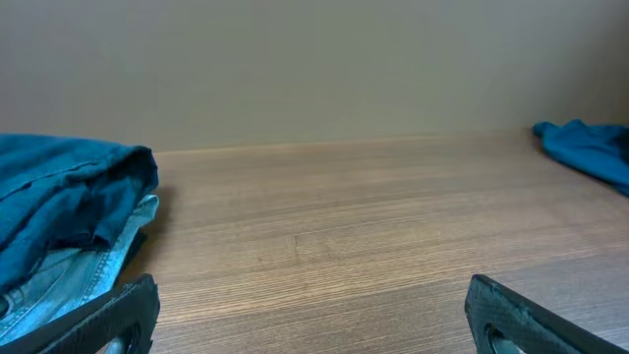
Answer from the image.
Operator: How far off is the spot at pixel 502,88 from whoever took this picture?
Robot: about 68.2 centimeters
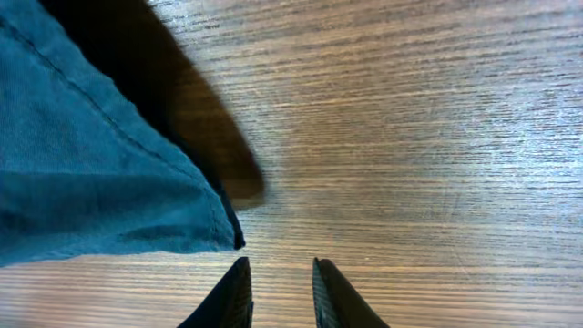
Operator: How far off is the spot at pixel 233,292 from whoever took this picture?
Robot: about 6.8 centimeters
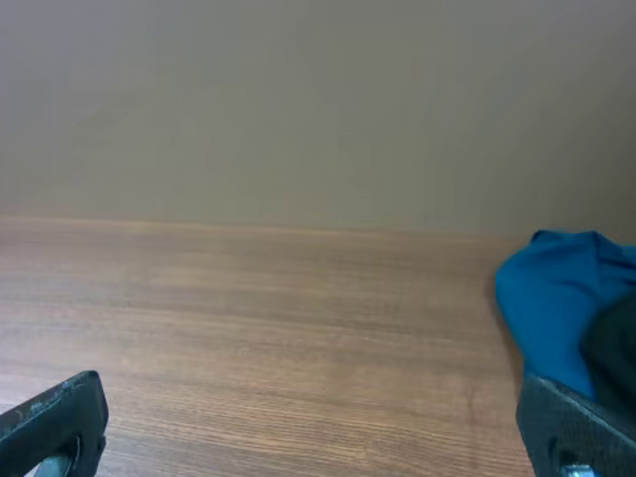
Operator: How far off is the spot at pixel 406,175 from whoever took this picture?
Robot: about 58.7 centimeters
